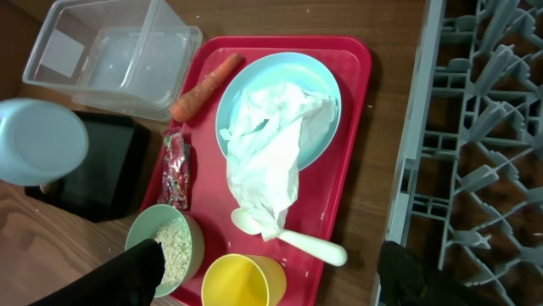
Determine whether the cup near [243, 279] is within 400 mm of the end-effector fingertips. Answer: Yes.
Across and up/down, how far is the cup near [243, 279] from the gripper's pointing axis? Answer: Left by 31 mm, down by 208 mm.
